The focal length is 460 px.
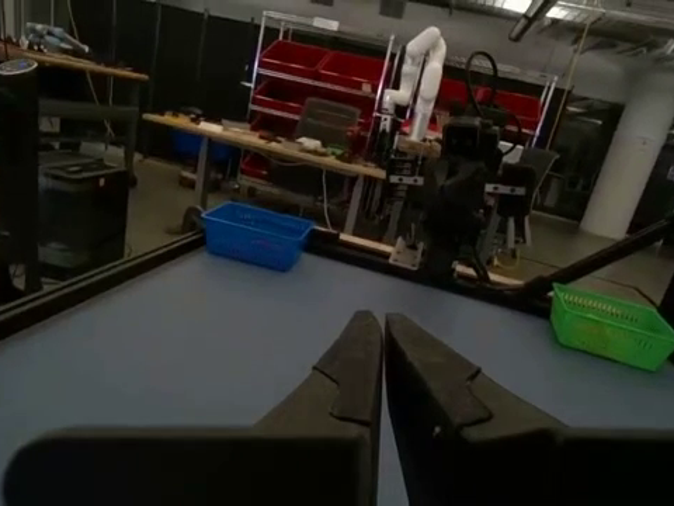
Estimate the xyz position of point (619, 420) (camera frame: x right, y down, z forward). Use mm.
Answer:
(297, 176, 467)

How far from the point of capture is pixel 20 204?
1.761m

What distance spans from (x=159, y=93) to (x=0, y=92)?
9.238 feet

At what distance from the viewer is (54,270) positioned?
2.212 metres

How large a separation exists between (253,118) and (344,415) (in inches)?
160.71

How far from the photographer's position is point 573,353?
2.000ft

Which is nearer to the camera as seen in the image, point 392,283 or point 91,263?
point 392,283

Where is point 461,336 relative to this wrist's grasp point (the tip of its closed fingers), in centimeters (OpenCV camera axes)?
(14.9, 8.8, 47.4)

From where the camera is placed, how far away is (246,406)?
0.368 meters

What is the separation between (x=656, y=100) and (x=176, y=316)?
16.470 feet

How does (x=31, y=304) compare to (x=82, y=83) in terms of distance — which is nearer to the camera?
(x=31, y=304)

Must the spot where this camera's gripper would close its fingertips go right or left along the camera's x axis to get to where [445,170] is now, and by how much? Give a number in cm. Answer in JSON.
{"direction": "right", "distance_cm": 12.0}

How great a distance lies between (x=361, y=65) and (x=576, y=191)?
2469mm

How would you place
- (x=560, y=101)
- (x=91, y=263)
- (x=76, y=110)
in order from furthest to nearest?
(x=560, y=101), (x=76, y=110), (x=91, y=263)

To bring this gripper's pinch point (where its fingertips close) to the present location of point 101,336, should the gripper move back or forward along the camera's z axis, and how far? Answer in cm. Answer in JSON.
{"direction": "forward", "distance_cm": 31.1}

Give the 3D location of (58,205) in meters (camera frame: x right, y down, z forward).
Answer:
(-1.292, -0.218, 2.117)

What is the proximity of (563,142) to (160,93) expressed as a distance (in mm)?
3856

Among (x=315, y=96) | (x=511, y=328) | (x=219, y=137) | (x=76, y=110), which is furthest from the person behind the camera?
(x=315, y=96)

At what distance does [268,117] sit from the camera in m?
3.859

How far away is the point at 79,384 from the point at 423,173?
0.444 meters

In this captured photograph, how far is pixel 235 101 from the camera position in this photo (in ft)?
13.654

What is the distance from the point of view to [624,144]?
4257 millimetres

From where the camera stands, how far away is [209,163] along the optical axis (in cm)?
343.0

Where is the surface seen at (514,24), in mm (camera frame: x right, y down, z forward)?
(1682, -2160, 4266)

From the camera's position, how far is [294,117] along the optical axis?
12.370 ft

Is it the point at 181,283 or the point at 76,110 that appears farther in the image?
the point at 76,110

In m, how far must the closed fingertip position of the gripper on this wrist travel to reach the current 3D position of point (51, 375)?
0.347
